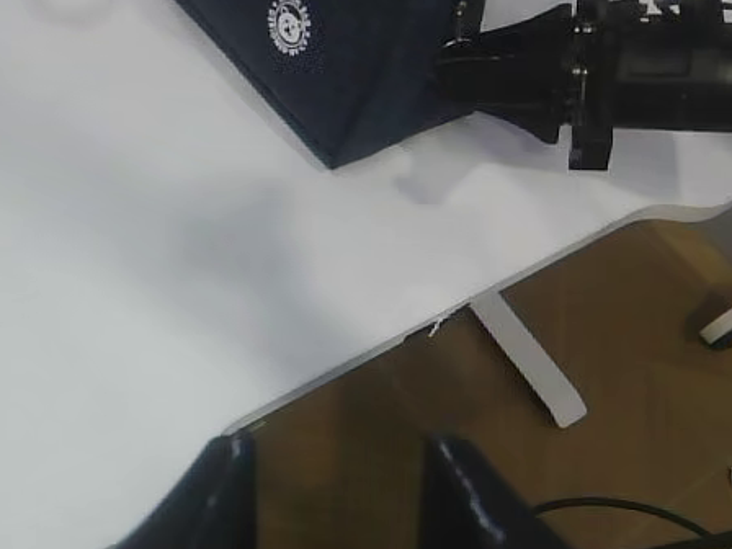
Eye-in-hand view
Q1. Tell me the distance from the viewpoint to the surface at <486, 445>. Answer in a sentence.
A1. The z-distance from the camera to the surface at <486, 445> is 1212 mm.

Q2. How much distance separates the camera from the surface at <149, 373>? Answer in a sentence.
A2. Relative to the camera, the surface at <149, 373> sits at a depth of 411 mm.

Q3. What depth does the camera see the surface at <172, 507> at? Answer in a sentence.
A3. The surface at <172, 507> appears at a camera distance of 92 mm.

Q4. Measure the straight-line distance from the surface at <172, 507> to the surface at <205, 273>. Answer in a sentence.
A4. The direct distance between the surface at <172, 507> and the surface at <205, 273> works out to 364 mm.

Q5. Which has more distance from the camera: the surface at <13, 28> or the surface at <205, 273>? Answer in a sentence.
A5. Of the surface at <205, 273> and the surface at <13, 28>, the more remote from the camera is the surface at <13, 28>.

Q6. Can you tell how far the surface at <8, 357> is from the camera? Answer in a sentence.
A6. The photo places the surface at <8, 357> at a depth of 400 mm.

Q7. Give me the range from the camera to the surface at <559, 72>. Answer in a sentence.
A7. Seen from the camera, the surface at <559, 72> lies at a depth of 408 mm.

